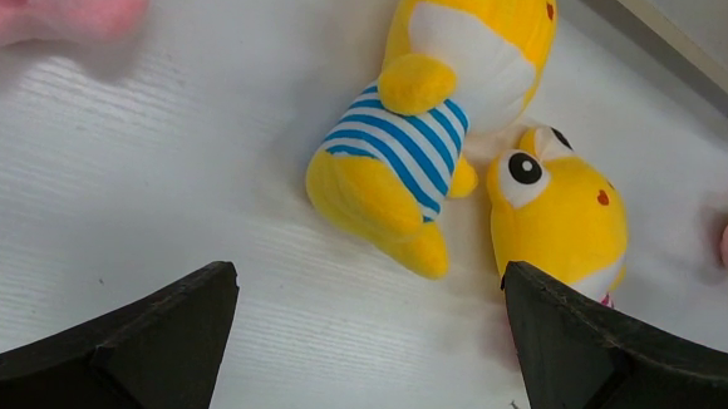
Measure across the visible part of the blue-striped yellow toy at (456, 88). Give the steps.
Actual span ≈ 8.7 cm
Endpoints: (385, 54), (516, 117)
Span in the image = sqrt((516 - 385)^2 + (117 - 54)^2) = 145 px
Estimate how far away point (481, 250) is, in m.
0.362
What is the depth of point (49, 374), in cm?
6.9
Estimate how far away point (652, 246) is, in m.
0.460
